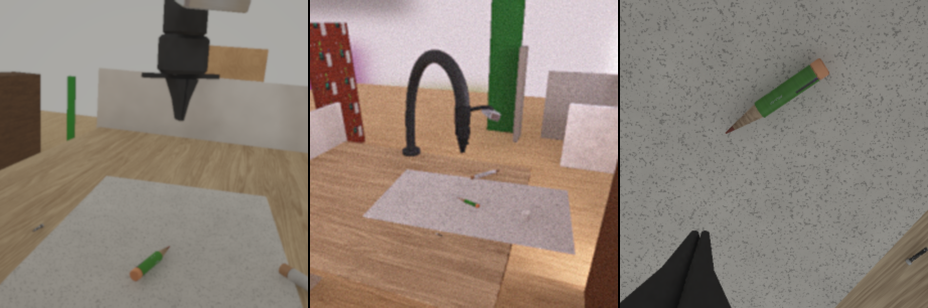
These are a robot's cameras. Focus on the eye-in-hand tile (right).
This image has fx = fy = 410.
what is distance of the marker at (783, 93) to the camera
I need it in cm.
30.1 cm

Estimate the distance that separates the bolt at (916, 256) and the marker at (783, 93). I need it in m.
0.188 m

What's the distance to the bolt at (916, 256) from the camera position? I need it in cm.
36.2 cm

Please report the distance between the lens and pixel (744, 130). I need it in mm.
326 mm

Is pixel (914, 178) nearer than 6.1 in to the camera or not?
nope

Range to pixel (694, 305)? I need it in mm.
92 mm

